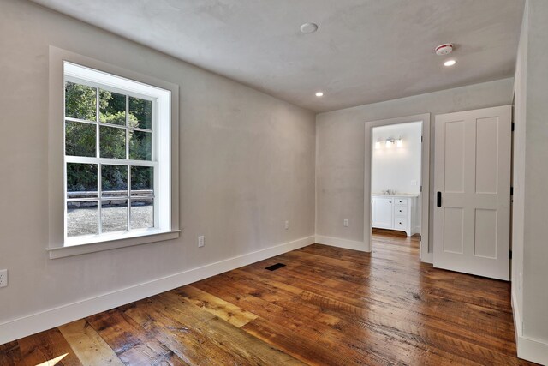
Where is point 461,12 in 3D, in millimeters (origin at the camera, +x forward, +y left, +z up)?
(2061, -1434, 1306)

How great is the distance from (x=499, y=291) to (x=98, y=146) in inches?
173

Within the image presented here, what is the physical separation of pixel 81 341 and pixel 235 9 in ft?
8.88

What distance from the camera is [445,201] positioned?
11.9 ft

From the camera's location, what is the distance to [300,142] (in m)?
4.82

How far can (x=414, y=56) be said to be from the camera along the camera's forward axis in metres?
2.79

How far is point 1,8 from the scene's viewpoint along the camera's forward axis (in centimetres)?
189

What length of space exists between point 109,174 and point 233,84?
73.8 inches

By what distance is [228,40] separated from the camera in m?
2.51

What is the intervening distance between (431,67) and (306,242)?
3.27 meters

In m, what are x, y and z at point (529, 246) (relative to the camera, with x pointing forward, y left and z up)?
(1.79, -1.70, -0.42)

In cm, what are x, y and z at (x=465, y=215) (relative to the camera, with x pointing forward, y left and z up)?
(350, -249, -42)

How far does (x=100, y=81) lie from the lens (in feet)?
8.20

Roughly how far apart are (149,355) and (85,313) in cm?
88

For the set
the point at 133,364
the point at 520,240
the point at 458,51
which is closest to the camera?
the point at 133,364

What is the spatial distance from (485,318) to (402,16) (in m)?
2.61

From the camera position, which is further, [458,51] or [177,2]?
[458,51]

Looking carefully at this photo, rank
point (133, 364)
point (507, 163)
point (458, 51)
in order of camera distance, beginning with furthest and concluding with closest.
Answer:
point (507, 163)
point (458, 51)
point (133, 364)

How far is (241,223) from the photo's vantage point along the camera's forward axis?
3.70 meters

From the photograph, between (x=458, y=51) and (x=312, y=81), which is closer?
(x=458, y=51)

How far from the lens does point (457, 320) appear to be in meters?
2.29

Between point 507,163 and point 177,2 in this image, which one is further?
point 507,163

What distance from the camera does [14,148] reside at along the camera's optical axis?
6.42 ft
